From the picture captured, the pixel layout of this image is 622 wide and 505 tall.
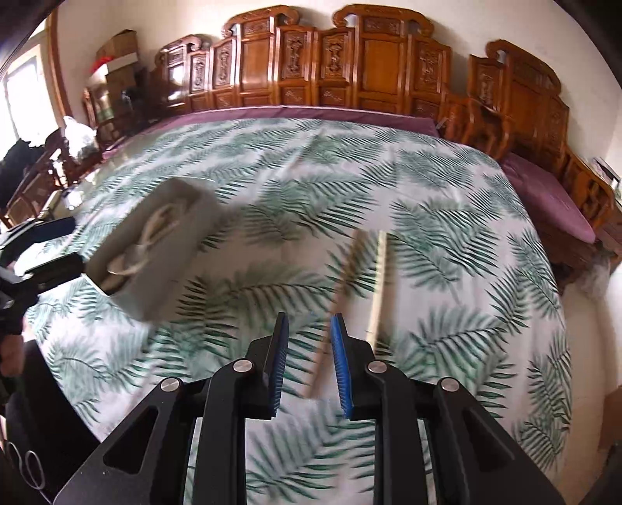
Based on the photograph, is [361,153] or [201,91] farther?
[201,91]

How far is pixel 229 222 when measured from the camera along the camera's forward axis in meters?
0.321

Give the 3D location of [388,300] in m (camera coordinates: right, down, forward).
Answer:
(0.081, 0.039, 0.236)

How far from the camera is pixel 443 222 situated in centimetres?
30.8

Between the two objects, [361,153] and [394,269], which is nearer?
[394,269]

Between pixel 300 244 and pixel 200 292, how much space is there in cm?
13.2

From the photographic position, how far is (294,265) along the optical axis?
0.882ft

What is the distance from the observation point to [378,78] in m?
0.898

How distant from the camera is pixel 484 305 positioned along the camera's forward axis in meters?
0.221

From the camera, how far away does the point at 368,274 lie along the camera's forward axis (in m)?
0.257

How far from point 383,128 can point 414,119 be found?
1.904 feet

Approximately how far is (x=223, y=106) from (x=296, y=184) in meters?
1.326

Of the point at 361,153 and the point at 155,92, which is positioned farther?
the point at 155,92

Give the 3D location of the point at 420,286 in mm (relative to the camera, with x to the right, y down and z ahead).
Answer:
(123, 26, 244)

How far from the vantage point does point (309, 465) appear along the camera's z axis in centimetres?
14.0

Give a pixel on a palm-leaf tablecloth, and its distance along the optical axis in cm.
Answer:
[311, 187], 36.7 cm

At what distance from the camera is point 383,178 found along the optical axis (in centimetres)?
38.0

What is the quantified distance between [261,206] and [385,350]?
0.844 ft
